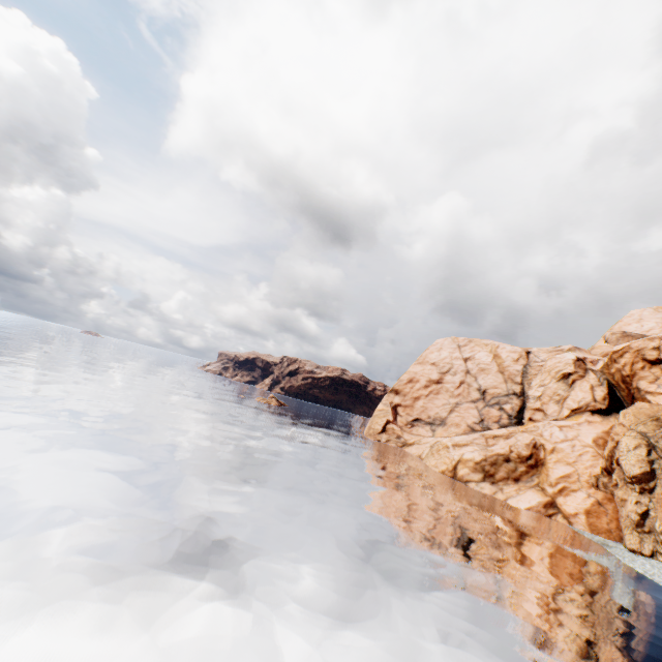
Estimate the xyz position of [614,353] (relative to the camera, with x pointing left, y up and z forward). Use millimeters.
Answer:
(-40800, -3196, 47562)

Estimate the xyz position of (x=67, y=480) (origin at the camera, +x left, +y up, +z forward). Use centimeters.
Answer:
(1376, -781, 1730)

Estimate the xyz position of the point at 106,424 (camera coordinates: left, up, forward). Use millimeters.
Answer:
(19817, -8246, 29156)

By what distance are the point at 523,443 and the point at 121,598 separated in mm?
46849

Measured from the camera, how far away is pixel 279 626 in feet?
36.2

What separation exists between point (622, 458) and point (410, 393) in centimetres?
4643

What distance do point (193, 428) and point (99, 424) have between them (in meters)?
9.18

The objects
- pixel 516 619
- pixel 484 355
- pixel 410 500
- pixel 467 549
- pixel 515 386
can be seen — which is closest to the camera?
pixel 516 619

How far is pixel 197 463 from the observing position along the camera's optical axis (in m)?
24.9

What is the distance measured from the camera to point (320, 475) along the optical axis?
30.2 m

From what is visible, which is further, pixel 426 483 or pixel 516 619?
pixel 426 483

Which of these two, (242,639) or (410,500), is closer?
(242,639)

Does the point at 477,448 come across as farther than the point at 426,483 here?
Yes

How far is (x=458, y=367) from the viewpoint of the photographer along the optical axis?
251 ft

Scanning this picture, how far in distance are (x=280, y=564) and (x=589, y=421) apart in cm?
4947

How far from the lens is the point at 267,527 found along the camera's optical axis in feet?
58.2

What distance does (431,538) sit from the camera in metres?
22.0

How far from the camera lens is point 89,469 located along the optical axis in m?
19.3

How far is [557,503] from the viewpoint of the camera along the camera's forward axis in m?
37.1

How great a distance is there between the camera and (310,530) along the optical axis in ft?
61.3

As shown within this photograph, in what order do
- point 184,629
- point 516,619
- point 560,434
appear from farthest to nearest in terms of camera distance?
point 560,434 > point 516,619 > point 184,629

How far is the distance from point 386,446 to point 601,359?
38860 mm

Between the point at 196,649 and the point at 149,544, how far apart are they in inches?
220
